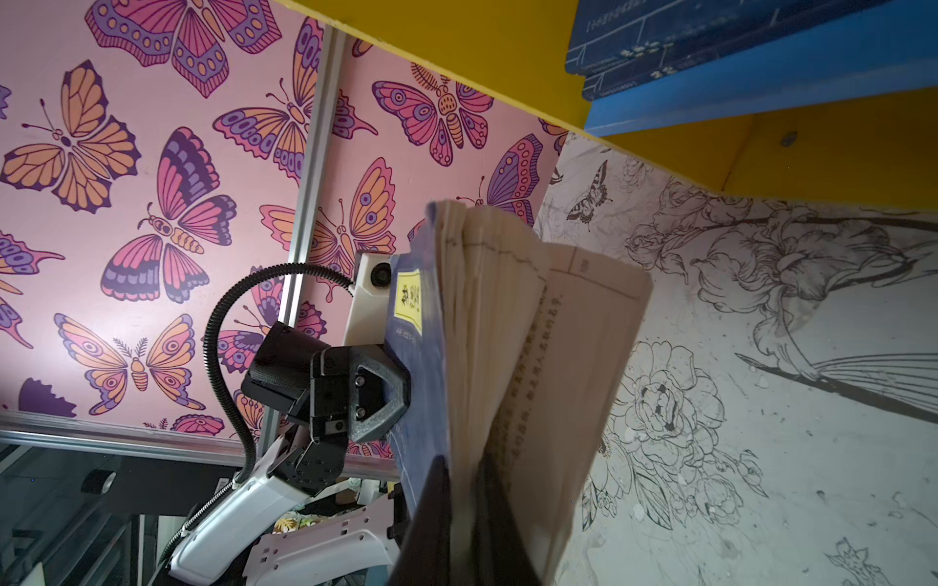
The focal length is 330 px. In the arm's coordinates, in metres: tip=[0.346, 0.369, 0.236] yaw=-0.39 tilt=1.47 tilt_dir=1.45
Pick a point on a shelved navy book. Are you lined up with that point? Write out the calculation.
Shelved navy book: at (773, 19)
Where the gripper would land, going straight down: (518, 482)
Error right in the picture ≈ 0.120 m
Error up in the picture ≈ 0.100 m
Picture right, in the arm's axes = (cos(yaw), sin(yaw)) = (cos(-0.39), sin(-0.39)) = (0.925, -0.380)
Picture up, in the arm's axes = (-sin(yaw), cos(yaw)) = (0.380, 0.925)
Move = error right × picture right + error up × picture up = 0.120 × (0.925, -0.380) + 0.100 × (0.380, 0.925) = (0.149, 0.047) m
Target = tip + move = (0.346, 0.369) + (0.149, 0.047) = (0.495, 0.416) m
Length of the move = √(0.149² + 0.047²) = 0.156 m
Lined up (within 0.02 m)? 0.156 ≥ 0.02, so no
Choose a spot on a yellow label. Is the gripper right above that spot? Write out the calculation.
Yellow label: at (402, 298)
Where the gripper would land, going straight down: (518, 482)
Error right in the picture ≈ -0.063 m
Error up in the picture ≈ 0.120 m
Picture right, in the arm's axes = (cos(yaw), sin(yaw)) = (cos(-0.39), sin(-0.39)) = (0.925, -0.380)
Picture up, in the arm's axes = (-sin(yaw), cos(yaw)) = (0.380, 0.925)
Move = error right × picture right + error up × picture up = -0.063 × (0.925, -0.380) + 0.120 × (0.380, 0.925) = (-0.013, 0.135) m
Target = tip + move = (0.346, 0.369) + (-0.013, 0.135) = (0.333, 0.504) m
Length of the move = √((-0.013)² + 0.135²) = 0.136 m
Lined up (within 0.02 m)? 0.136 ≥ 0.02, so no
